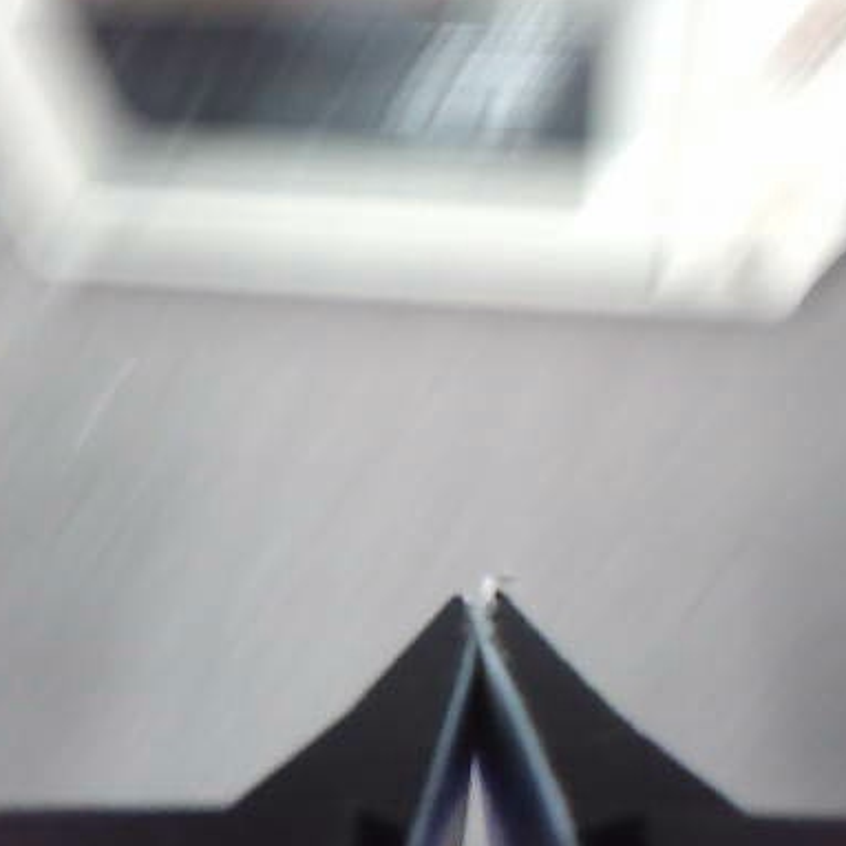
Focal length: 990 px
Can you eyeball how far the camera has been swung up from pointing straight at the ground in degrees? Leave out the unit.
34
